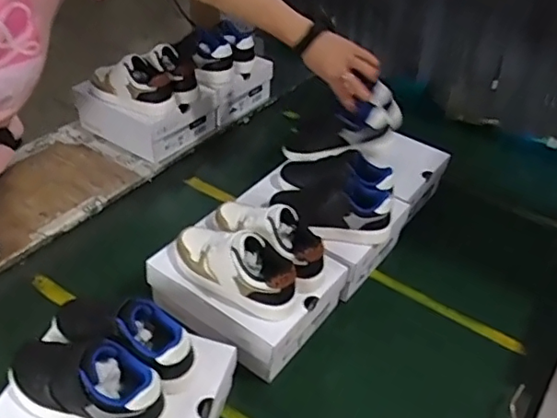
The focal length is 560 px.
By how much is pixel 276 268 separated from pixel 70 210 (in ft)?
1.405

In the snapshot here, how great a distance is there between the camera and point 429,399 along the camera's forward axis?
0.790 meters

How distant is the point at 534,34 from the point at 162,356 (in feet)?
3.864

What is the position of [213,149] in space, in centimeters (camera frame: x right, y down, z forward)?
(-14.5, -13.2, 124.9)

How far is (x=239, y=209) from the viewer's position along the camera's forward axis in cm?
86.3

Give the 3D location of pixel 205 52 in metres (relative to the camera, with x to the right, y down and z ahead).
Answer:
(-0.153, -0.327, 1.180)

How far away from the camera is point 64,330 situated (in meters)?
0.690

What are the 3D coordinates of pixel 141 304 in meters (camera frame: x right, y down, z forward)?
(-0.160, 0.111, 0.654)

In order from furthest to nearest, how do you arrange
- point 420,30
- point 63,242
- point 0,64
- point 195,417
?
1. point 420,30
2. point 63,242
3. point 0,64
4. point 195,417

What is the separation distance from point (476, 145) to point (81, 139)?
0.907 m

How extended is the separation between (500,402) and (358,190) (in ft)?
1.196

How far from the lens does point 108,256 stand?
1.076 m

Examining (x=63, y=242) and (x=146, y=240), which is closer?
(x=63, y=242)

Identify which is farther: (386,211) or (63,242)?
(63,242)

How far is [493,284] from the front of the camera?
1.007 meters

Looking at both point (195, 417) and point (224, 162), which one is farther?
point (224, 162)

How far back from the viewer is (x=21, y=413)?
624 mm

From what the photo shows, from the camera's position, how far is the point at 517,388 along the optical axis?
78.7 cm

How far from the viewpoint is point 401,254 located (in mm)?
1039

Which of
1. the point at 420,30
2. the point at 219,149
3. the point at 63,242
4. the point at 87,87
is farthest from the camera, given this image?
the point at 420,30

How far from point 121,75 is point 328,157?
1.402 ft

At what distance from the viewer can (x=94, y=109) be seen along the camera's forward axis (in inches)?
45.06

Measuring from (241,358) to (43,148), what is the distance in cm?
64.4
